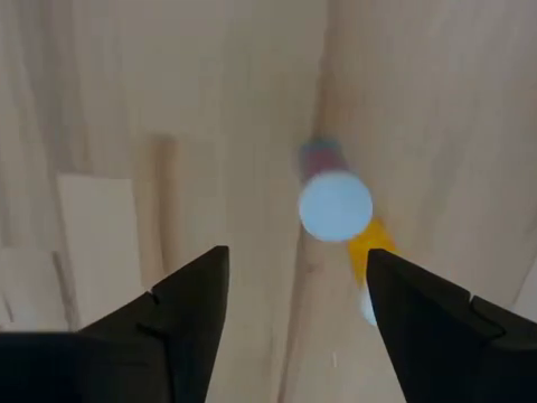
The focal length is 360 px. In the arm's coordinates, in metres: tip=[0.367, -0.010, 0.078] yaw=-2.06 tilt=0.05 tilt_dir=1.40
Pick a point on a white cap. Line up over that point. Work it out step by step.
White cap: pixel (335, 197)
Going straight down, the gripper lands at: (303, 236)
Offset right in the picture ≈ 0.010 m
Offset up in the picture ≈ 0.015 m
Picture right, in the arm's axes = (cos(yaw), sin(yaw)) = (cos(-2.06), sin(-2.06)) = (-0.470, -0.883)
Picture up, in the arm's axes = (-sin(yaw), cos(yaw)) = (0.883, -0.470)
Move = offset right × picture right + offset up × picture up = 0.010 × (-0.470, -0.883) + 0.015 × (0.883, -0.470) = (0.009, -0.016) m
Goal = tip + move = (0.367, -0.010) + (0.009, -0.016) = (0.376, -0.026) m
Distance to move = √(0.009² + (-0.016)²) = 0.018 m
Lined up before the move (within 0.02 m)? 0.018 < 0.02, so yes
